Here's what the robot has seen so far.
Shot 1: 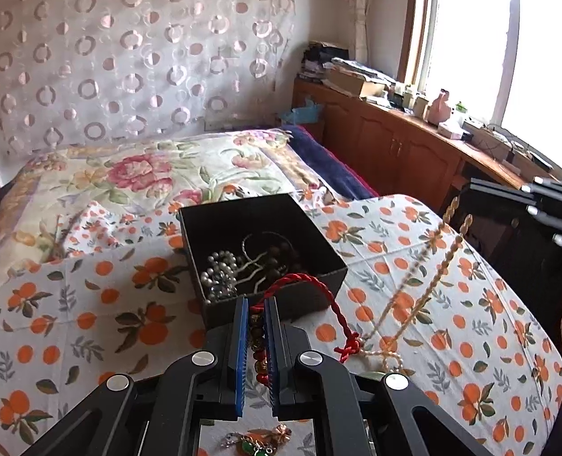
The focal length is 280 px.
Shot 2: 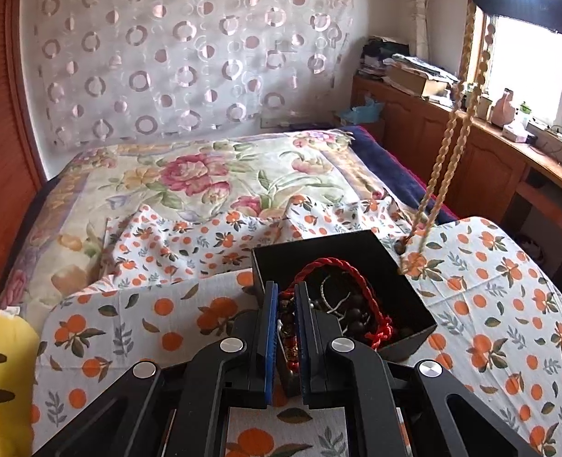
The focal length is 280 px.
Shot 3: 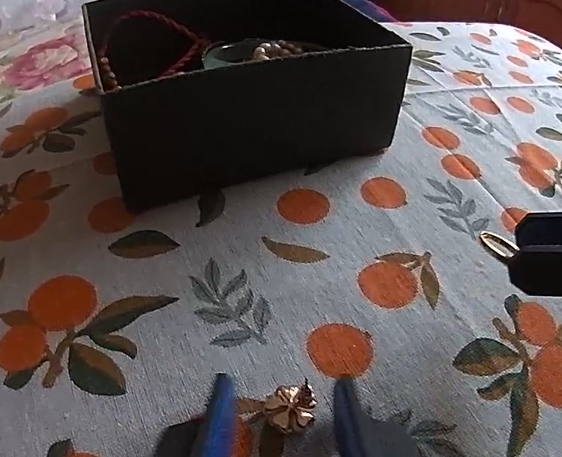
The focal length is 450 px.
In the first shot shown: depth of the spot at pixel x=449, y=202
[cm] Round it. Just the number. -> 127
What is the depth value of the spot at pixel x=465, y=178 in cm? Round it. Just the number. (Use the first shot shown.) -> 111
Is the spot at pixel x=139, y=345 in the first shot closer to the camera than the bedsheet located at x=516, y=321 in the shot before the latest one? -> Yes
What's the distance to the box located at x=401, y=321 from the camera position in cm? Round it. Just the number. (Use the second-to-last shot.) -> 23
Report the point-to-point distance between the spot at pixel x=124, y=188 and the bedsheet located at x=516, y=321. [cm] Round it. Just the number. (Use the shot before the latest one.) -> 112
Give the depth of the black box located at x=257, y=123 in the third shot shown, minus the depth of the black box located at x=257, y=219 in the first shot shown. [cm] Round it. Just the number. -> -14
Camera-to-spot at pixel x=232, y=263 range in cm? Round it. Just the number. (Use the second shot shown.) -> 67
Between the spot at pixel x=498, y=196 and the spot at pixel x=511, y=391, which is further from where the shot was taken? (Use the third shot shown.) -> spot at pixel x=498, y=196
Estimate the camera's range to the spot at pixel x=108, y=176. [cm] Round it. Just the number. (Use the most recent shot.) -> 19
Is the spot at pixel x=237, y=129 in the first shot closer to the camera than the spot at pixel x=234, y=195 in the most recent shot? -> No
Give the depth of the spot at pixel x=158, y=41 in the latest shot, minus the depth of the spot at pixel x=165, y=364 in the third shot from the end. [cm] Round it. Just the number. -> 5
